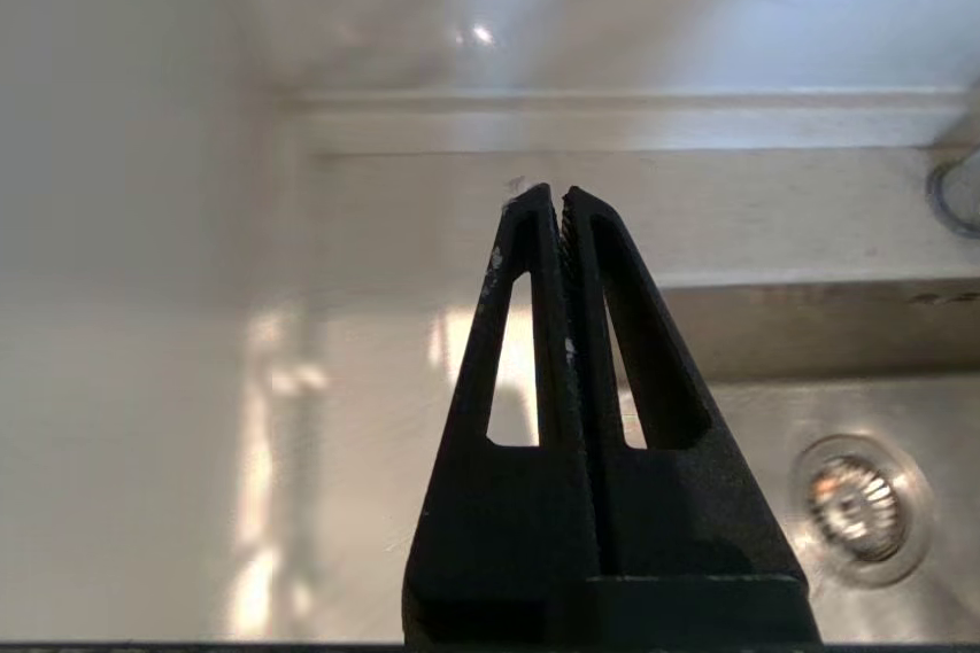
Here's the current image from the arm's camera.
[request] Would panning the wrist camera slightly left bring the round drain nearer the image centre?
[reply] No.
[request] To move the round drain closer to the middle of the picture, which way would it have to go, left or right?
[reply] Left.
